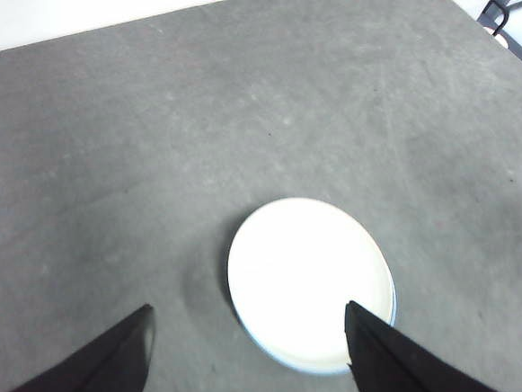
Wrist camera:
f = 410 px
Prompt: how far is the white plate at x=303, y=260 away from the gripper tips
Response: 38.7 cm.

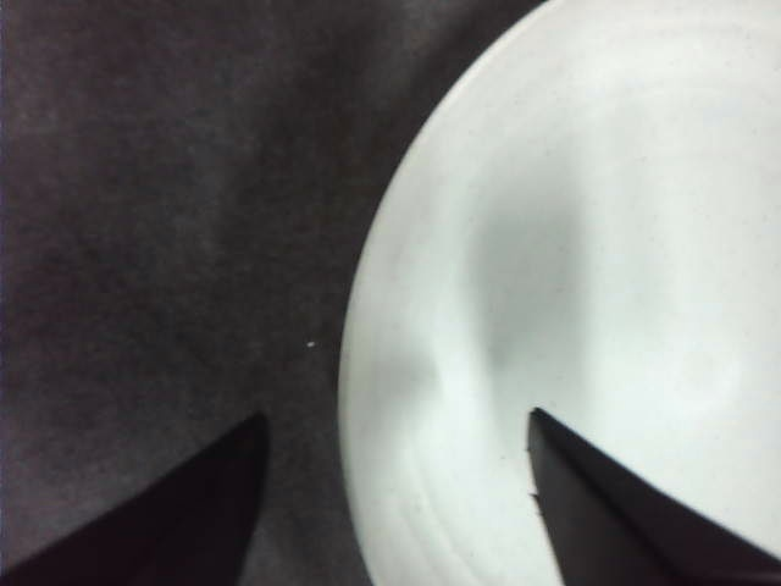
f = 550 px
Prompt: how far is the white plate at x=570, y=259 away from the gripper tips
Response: 6.1 cm.

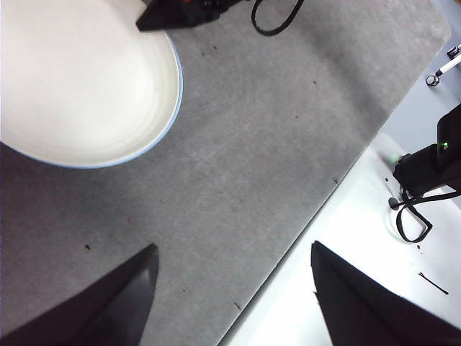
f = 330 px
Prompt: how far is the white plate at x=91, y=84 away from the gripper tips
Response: 24.8 cm.

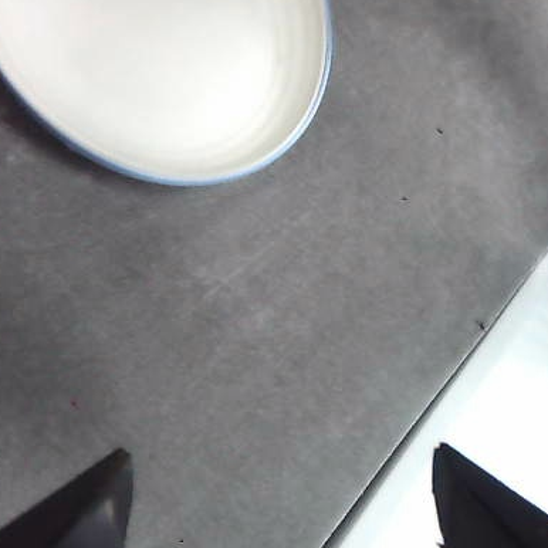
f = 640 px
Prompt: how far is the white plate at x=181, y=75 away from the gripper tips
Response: 34.8 cm.

